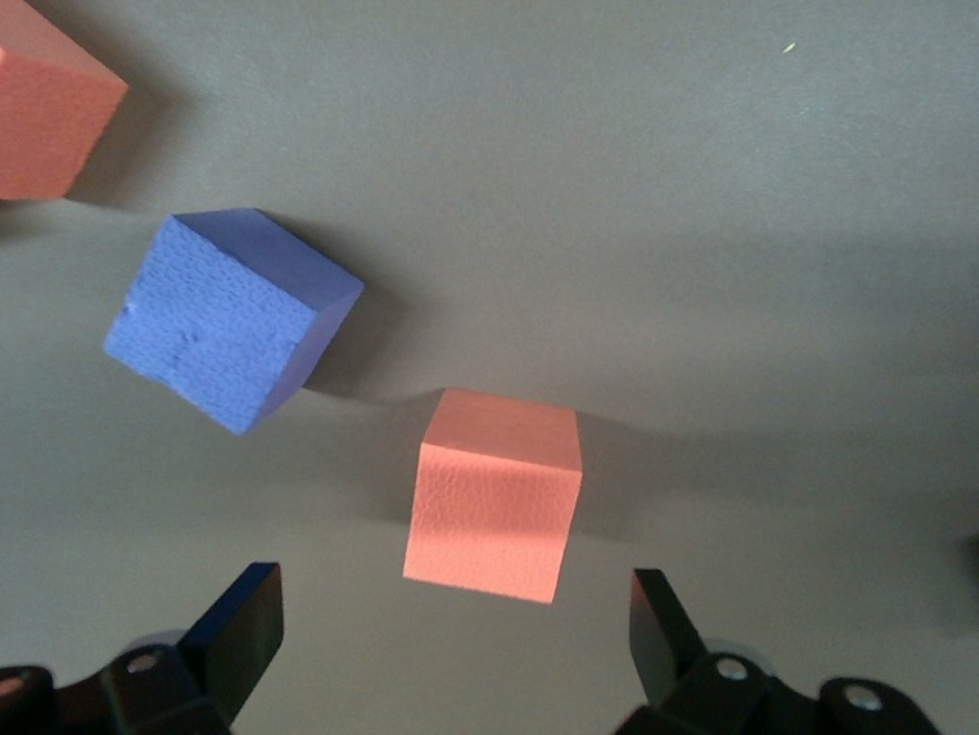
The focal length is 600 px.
Compared with the purple block near [233, 313], the orange block near [497, 483] sits to the right in the photo.
Vertical direction of the orange block near [497, 483] from the purple block near [233, 313] in the frame: down
